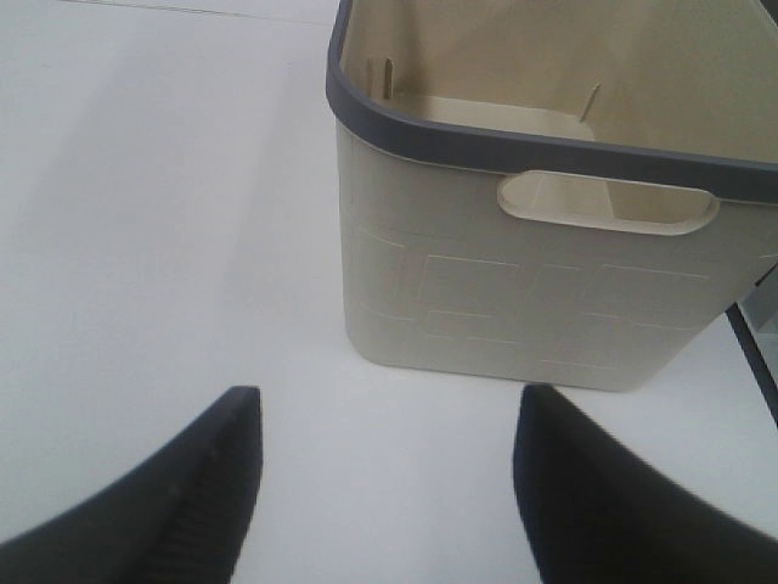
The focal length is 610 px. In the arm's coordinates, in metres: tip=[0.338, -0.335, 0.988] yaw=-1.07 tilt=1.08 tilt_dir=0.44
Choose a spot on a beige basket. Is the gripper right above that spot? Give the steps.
Beige basket: pixel (486, 305)
Spot straight below the gripper: below the picture
Offset right in the picture: about 0.077 m
Offset up in the picture: about 0.149 m
Picture right, in the arm's axes = (cos(yaw), sin(yaw)) = (cos(-1.07), sin(-1.07)) = (0.480, -0.877)
Picture up, in the arm's axes = (-sin(yaw), cos(yaw)) = (0.877, 0.480)
Move = offset right * picture right + offset up * picture up = 0.077 * (0.480, -0.877) + 0.149 * (0.877, 0.480) = (0.168, 0.004) m
Goal = tip + move = (0.338, -0.335) + (0.168, 0.004) = (0.506, -0.331) m
Length of the move = sqrt(0.168^2 + 0.004^2) = 0.168 m
Lined up (within 0.02 m)? 0.168 >= 0.02, so no
